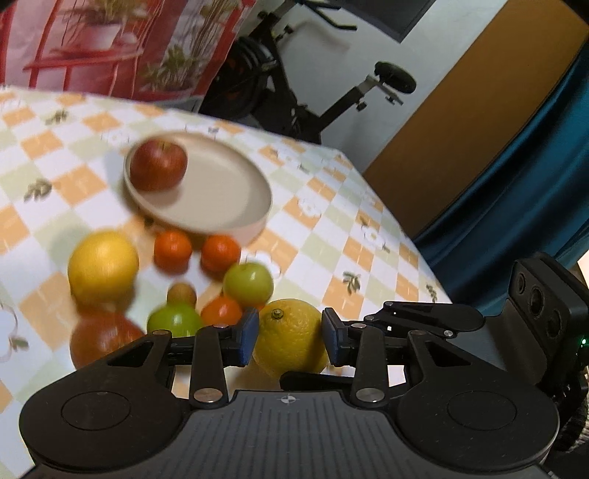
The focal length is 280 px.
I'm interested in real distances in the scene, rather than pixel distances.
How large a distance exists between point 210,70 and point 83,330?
4.354 feet

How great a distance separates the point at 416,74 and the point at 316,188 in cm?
118.2

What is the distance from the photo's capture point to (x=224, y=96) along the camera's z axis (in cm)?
127.3

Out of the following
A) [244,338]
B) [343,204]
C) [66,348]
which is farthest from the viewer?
[343,204]

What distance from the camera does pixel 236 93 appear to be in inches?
48.85

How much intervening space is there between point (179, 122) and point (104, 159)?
18.0cm

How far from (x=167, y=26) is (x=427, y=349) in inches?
44.12

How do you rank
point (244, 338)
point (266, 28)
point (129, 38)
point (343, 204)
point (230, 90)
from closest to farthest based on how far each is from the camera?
point (244, 338)
point (343, 204)
point (129, 38)
point (266, 28)
point (230, 90)

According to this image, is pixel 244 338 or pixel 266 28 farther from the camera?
pixel 266 28

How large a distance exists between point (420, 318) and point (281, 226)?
9.00 inches

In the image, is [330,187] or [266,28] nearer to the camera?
[330,187]

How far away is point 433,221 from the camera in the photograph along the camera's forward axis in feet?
3.031

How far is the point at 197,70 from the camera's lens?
1.003 m

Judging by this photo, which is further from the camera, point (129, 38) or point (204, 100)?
point (204, 100)

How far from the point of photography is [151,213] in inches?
9.66

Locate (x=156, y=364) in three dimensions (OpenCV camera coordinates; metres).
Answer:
(-0.040, 0.035, 0.071)

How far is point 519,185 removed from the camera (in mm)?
541

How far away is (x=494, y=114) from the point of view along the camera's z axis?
0.643m

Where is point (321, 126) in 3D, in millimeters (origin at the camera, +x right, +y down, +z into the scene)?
(152, -578, 1202)

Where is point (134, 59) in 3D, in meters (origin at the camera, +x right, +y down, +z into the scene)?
(-0.537, -0.658, 0.672)

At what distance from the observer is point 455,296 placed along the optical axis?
69.5cm

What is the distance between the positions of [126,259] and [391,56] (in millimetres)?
1522

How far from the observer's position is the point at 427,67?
106.9cm
